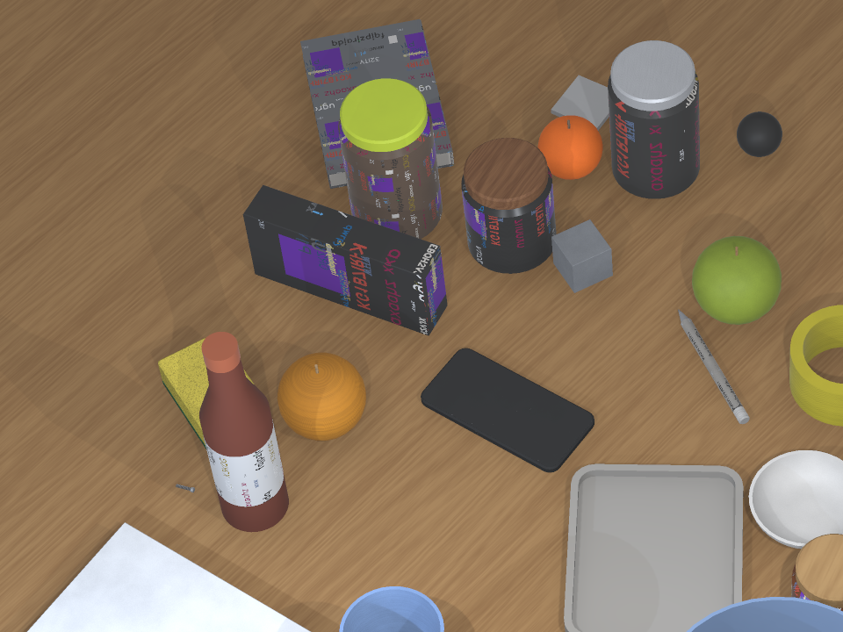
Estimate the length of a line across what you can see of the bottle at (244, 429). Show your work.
Actual size ≈ 5.8 cm
Endpoints: (205, 439), (272, 423)
Apparent size = √((272 − 205)² + (439 − 423)²) = 69 px
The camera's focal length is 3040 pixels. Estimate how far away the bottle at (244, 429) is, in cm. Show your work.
Depth = focal length × actual size ÷ apparent size = 3040 × 5.8 ÷ 69 = 255.5 cm
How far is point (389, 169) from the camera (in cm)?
274.6
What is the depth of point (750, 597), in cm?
257.6
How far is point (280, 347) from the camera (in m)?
2.78
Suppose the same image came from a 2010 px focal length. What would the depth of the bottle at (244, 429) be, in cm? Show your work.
Depth = focal length × actual size ÷ apparent size = 2010 × 5.8 ÷ 69 = 169.0 cm
